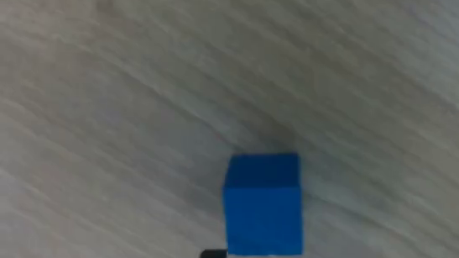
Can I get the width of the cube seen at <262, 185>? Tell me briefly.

Somewhere near 2.5 cm.

